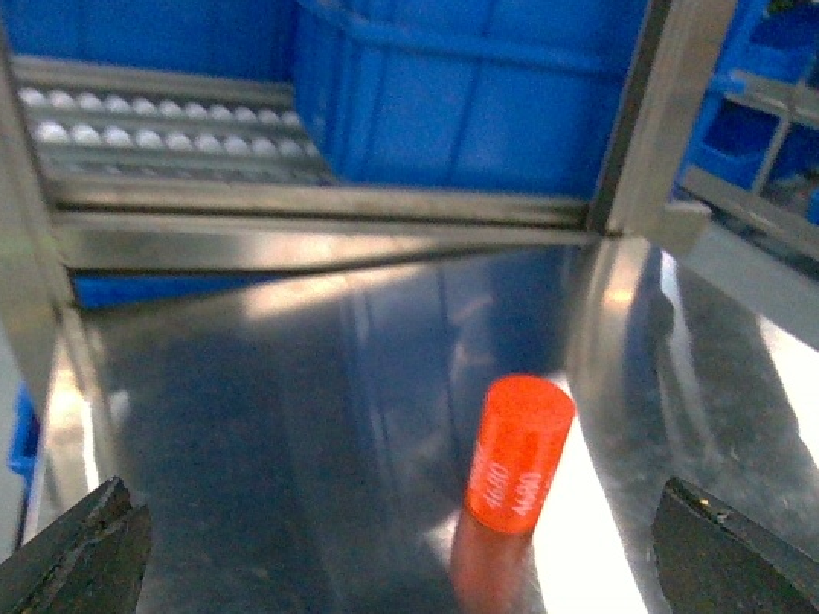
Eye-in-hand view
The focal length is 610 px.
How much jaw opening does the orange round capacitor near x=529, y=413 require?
4.3 cm.

